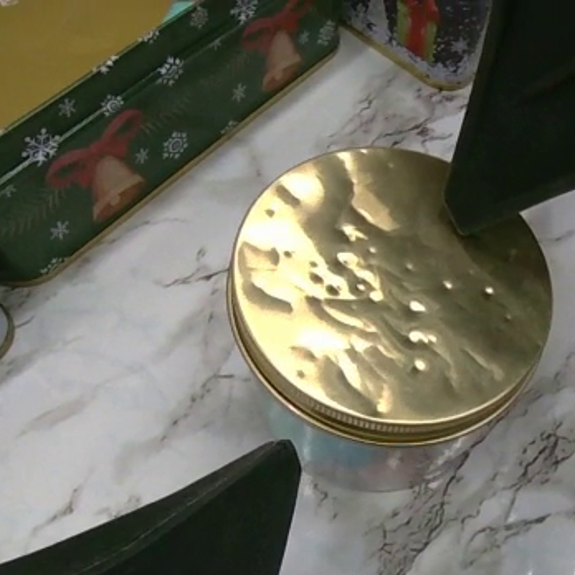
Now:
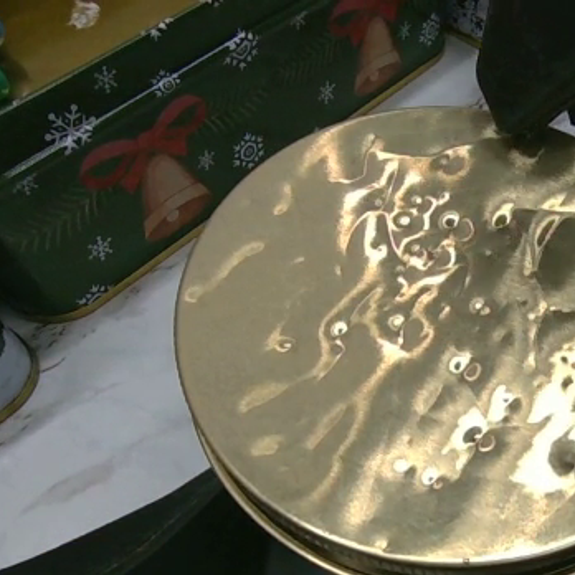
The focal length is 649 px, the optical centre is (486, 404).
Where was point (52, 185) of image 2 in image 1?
[26, 188]
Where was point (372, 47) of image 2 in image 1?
[277, 53]
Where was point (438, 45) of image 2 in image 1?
[334, 43]
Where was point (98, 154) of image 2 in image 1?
[60, 162]
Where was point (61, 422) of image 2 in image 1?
[39, 367]
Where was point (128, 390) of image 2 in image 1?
[89, 343]
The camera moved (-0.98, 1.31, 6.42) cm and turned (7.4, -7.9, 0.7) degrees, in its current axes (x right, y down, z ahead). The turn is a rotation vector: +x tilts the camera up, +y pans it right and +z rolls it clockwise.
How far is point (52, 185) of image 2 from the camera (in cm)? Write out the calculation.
Match in image 1: (26, 188)
Lens distortion: too large to triangulate
Depth by eye ~ 14.0 cm
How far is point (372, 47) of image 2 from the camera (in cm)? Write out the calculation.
Match in image 1: (277, 53)
Lens distortion: small
With the camera's turn undone = (277, 53) rotated by (-7.4, 7.9, -0.7) degrees = (378, 166)
Disparity in y = 166 - 47 = 119 px
Pixels from centre = 166 - 404 = -238 px
Depth = (focal length * move down - pixels from centre * move ahead) / disparity = (649 * 1.31 - (-238) * 6.42) / 119 = (850.19 - (-1527.96)) / 119 = 2378.15 / 119 = 20.0 cm
